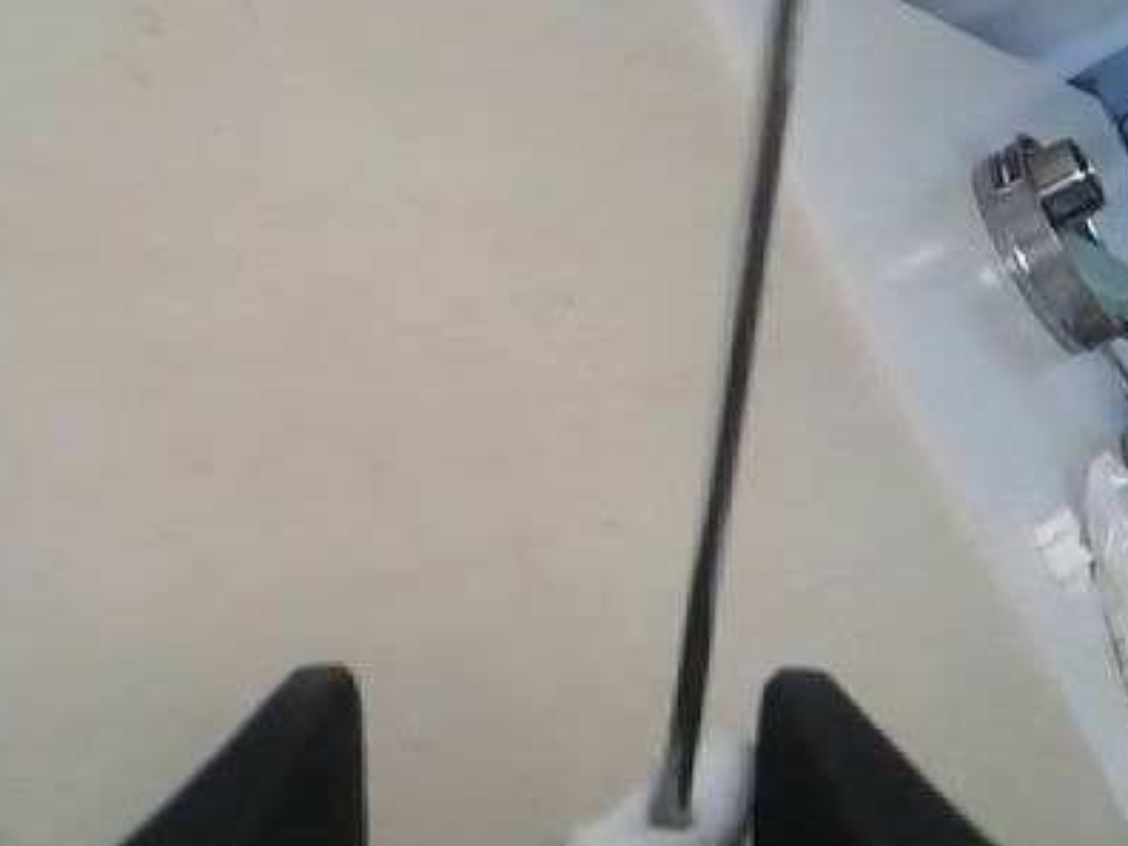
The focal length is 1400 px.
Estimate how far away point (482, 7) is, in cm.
66.1
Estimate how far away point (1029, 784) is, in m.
0.738
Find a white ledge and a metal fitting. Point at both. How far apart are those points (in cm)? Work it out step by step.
White ledge: at (927, 143), depth ~ 119.5 cm
Metal fitting: at (1049, 232), depth ~ 117.8 cm
Gap in the image plane ~ 12.4 cm
Depth gap = 119.5 - 117.8 = 1.7 cm
Distance = sqrt(gap in the image plane**2 + depth gap**2) = sqrt(12.4**2 + 1.7**2) = 12.5 cm
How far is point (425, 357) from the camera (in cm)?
48.8
